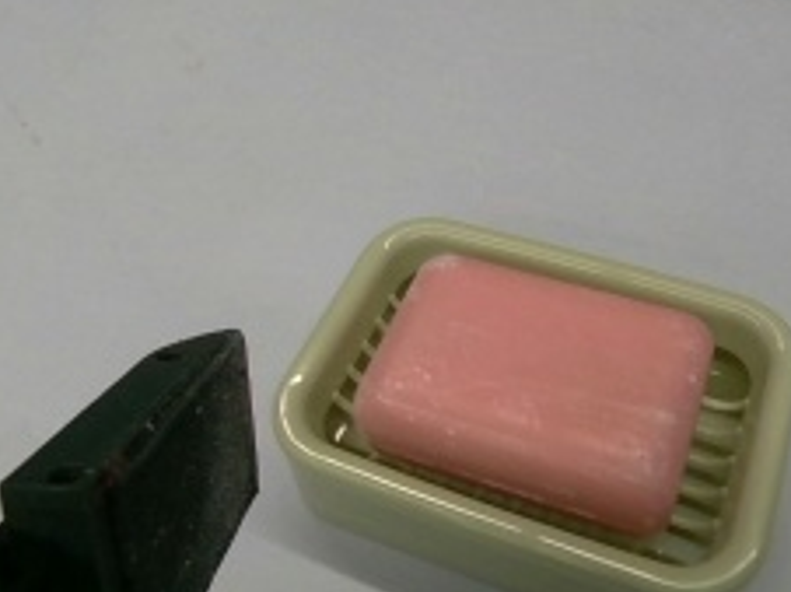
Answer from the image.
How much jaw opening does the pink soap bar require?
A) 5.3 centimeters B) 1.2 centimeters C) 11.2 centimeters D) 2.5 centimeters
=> A) 5.3 centimeters
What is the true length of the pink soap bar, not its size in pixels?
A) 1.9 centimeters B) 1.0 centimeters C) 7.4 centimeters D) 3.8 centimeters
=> C) 7.4 centimeters
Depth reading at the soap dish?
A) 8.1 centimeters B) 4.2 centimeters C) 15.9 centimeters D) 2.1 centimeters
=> C) 15.9 centimeters
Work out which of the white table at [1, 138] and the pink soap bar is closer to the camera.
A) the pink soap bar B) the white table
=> A) the pink soap bar
